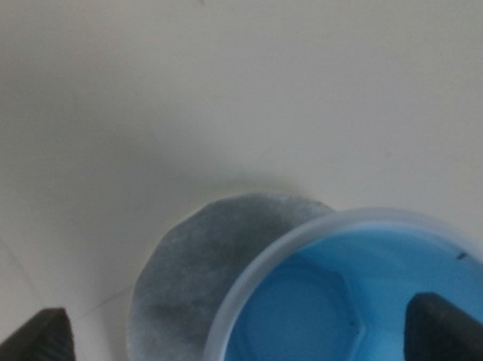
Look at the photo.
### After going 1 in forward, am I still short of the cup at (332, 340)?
yes

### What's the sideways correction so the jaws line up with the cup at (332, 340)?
1.2 in to the right

